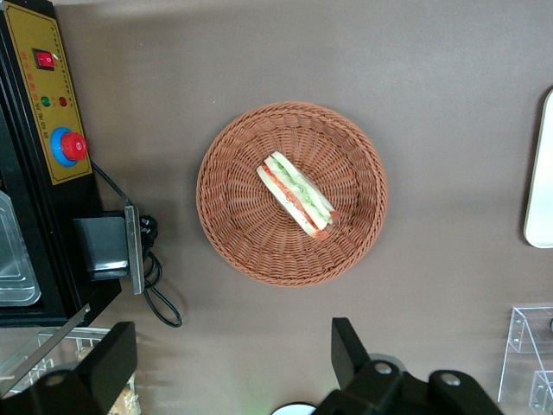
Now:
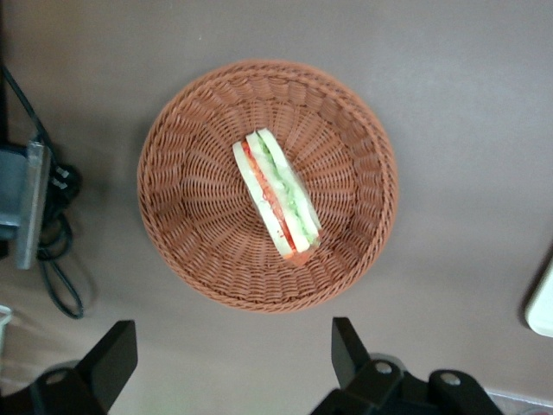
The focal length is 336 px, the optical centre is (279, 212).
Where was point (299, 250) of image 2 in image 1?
[320, 228]
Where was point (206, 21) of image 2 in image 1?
[214, 89]
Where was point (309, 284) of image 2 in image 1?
[340, 254]
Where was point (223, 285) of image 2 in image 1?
[277, 272]
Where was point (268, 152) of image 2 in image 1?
[282, 167]
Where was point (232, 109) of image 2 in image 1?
[249, 144]
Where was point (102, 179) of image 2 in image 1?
[171, 219]
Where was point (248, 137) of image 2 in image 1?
[265, 160]
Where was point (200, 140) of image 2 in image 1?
[232, 172]
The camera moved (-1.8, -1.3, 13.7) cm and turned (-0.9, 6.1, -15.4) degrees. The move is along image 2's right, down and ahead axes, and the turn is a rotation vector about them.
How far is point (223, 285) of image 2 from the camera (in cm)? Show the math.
In image 1: (277, 272)
Lens distortion: small
Without the rotation = (277, 272) rotated by (0.9, -6.1, 15.4) degrees = (226, 260)
Shift in y = 260 - 285 = -25 px
Pixels from centre = 260 - 212 = 48 px
Depth = (focal length × move down - pixels from centre × move ahead) / shift = (336 × (-1.3) - 48 × 13.7) / (-25) = (-436.8 - 657.6) / (-25) = -1094.4 / (-25) = 43.8 cm
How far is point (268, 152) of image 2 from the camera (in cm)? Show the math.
In image 1: (282, 167)
Lens distortion: small
Without the rotation = (282, 167) rotated by (0.9, -6.1, 15.4) degrees = (259, 159)
Shift in x = 259 - 268 = -9 px, too small to triangulate
Estimated depth ≈ 36.5 cm
